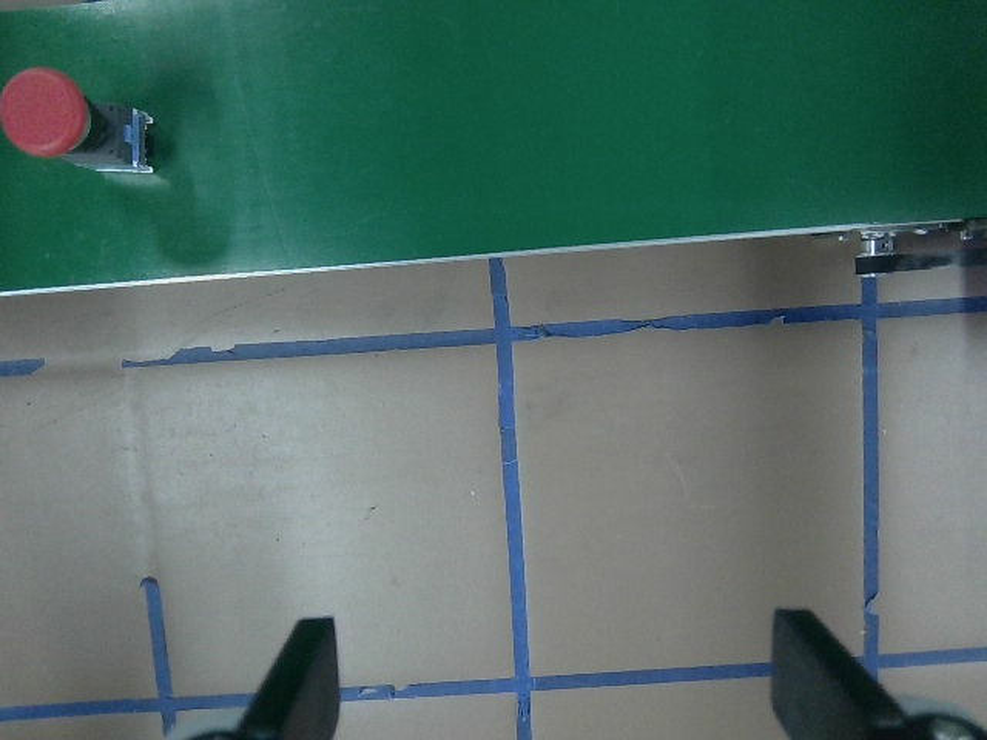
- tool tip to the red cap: 309 millimeters
